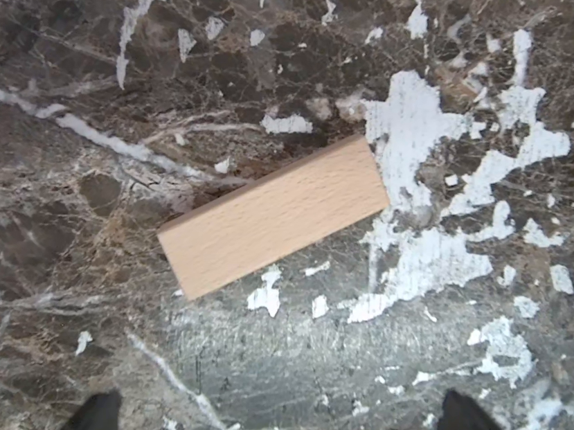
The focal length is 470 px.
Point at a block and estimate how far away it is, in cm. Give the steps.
Position in the image: (319, 194)
Opposite edges: (171, 265), (377, 168)
Apparent size = √((377 − 171)² + (265 − 168)²) = 228 px
Real size ≈ 8.9 cm
Distance from the camera = focal length × real size ÷ apparent size = 470 × 8.9 ÷ 228 = 18.3 cm
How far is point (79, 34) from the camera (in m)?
0.18
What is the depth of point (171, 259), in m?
0.18
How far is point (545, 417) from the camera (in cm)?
21.8
